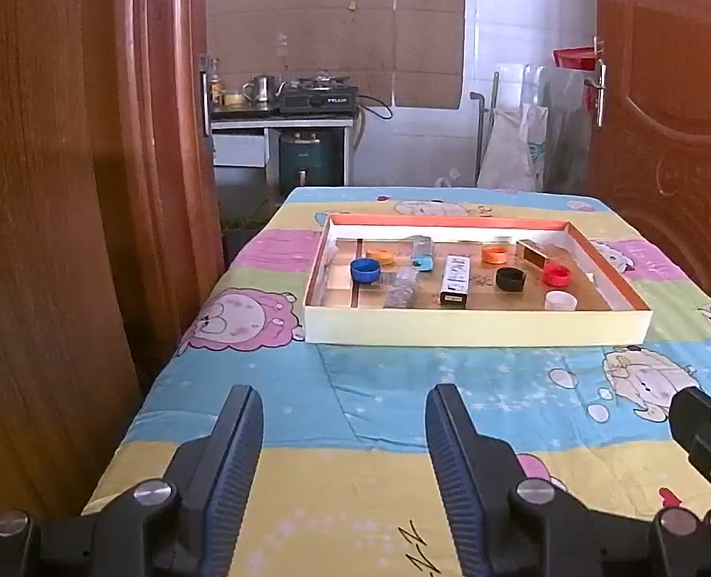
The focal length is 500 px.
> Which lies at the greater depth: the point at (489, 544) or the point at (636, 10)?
the point at (636, 10)
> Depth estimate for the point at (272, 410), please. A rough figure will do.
0.31 m
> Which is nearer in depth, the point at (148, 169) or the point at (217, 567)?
the point at (217, 567)
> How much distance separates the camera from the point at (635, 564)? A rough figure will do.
0.06 m
